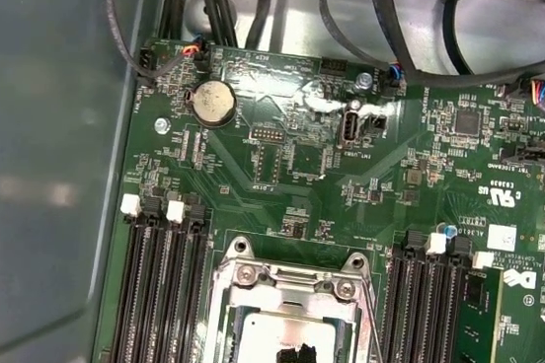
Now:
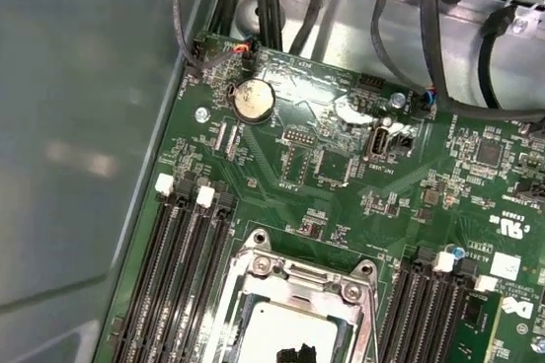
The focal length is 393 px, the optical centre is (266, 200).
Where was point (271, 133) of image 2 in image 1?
[237, 135]
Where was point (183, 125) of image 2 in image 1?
[143, 140]
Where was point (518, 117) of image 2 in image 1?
[492, 80]
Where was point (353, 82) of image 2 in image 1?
[315, 68]
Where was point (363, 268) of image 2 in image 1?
[354, 262]
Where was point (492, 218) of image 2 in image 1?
[480, 189]
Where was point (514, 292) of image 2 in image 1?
[515, 263]
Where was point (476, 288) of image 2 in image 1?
[474, 266]
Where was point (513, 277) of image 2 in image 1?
[512, 248]
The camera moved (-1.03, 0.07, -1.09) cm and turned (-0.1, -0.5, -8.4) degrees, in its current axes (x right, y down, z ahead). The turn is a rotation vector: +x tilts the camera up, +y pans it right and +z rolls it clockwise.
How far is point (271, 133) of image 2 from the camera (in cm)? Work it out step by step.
Match in image 1: (237, 135)
Lens distortion: small
With the camera's turn undone = (237, 135) rotated by (0.1, 0.5, 8.4) degrees = (250, 131)
Disparity in x = 250 - 271 = -21 px
Pixels from centre = 250 - 266 = -16 px
Depth = (focal length · move right - pixels from centre · move ahead) / disparity = (393 · (-1.03) - (-16) · (-1.09)) / (-21) = (-404.79 - 17.44) / (-21) = -422.23 / (-21) = 20.1 cm
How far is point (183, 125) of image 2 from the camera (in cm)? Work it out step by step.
Match in image 1: (143, 140)
Lens distortion: small
With the camera's turn undone = (143, 140) rotated by (0.1, 0.5, 8.4) degrees = (157, 122)
Disparity in x = 157 - 183 = -26 px
Pixels from centre = 157 - 266 = -109 px
Depth = (focal length · move right - pixels from centre · move ahead) / disparity = (393 · (-1.03) - (-109) · (-1.09)) / (-26) = (-404.79 - 118.81) / (-26) = -523.6 / (-26) = 20.1 cm
